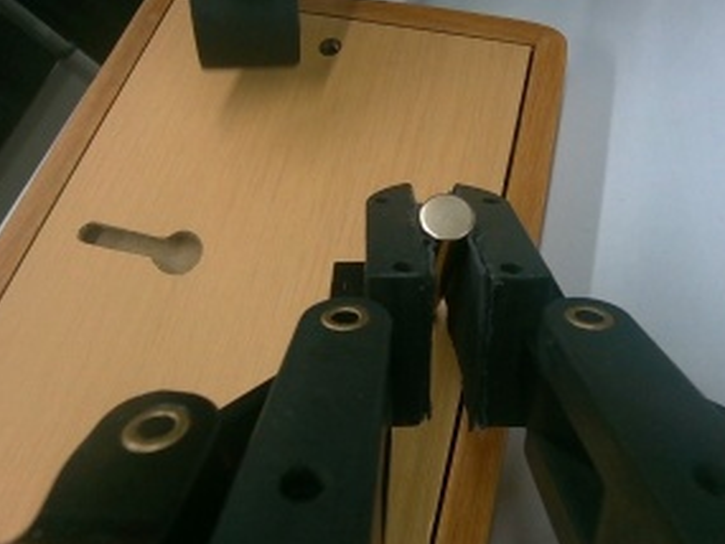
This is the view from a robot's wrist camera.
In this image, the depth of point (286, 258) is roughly twelve centimetres.
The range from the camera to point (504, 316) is eight centimetres.
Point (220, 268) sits twelve centimetres from the camera.
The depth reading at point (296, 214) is thirteen centimetres.
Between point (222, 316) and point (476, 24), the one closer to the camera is point (222, 316).
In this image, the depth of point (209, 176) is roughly fourteen centimetres.
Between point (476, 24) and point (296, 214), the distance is eight centimetres.
